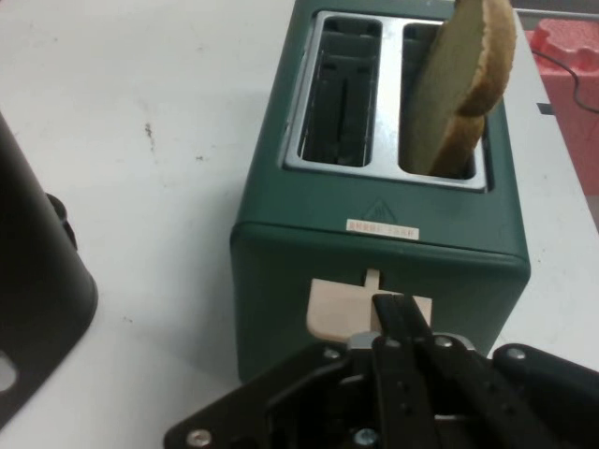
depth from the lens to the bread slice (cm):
26.2
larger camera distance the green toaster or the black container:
black container
